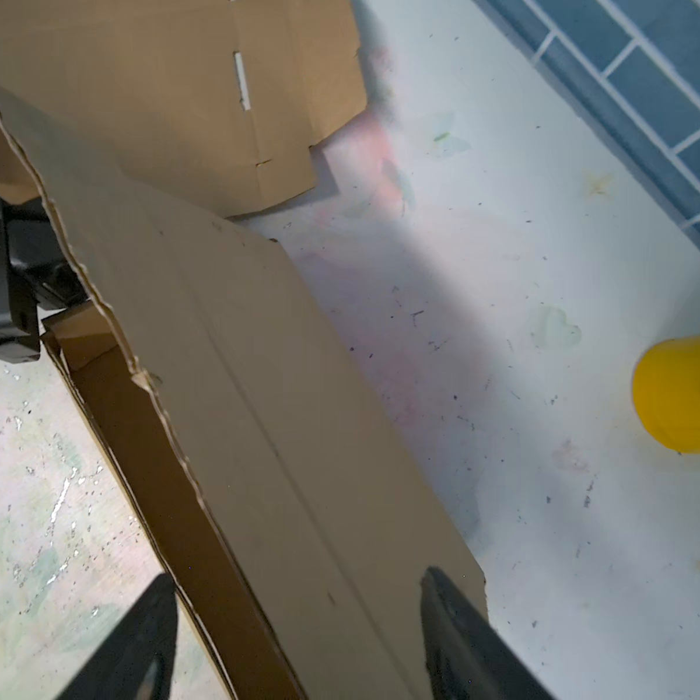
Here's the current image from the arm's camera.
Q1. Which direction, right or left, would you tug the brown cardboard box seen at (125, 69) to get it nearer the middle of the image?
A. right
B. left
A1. A.

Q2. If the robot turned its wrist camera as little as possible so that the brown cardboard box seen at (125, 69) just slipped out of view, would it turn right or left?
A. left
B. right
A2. B.

